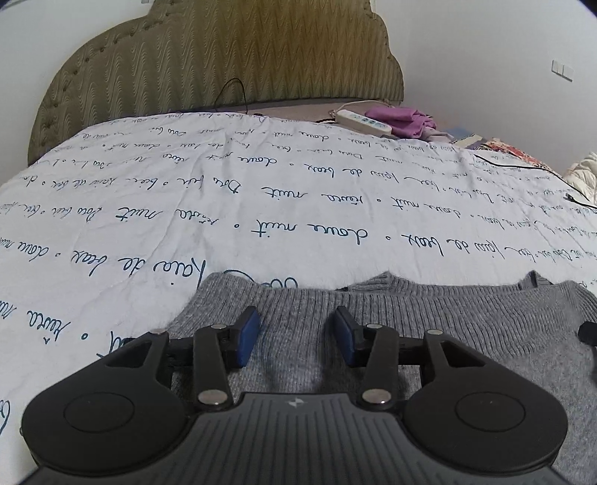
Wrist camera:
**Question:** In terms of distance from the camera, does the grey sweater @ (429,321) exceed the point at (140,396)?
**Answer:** Yep.

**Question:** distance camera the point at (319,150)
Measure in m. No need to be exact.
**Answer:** 0.38 m.

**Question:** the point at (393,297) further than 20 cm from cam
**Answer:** Nope.

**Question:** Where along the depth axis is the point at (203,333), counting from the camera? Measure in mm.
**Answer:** 96 mm.

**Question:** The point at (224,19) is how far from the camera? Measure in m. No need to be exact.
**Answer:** 0.64 m.

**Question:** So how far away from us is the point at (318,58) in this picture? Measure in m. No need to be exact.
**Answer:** 1.00 m.

